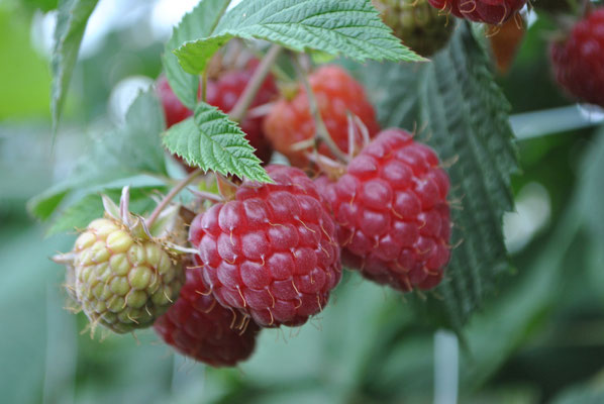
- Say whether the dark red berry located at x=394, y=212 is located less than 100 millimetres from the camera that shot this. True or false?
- False
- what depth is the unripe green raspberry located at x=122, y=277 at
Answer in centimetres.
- 14.5 centimetres
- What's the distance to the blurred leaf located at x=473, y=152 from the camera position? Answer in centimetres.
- 17.5 centimetres
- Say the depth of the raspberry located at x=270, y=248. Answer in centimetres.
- 14.3 centimetres
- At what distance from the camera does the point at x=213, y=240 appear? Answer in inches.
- 5.7 inches
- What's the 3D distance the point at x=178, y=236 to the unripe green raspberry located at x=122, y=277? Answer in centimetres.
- 1.2 centimetres
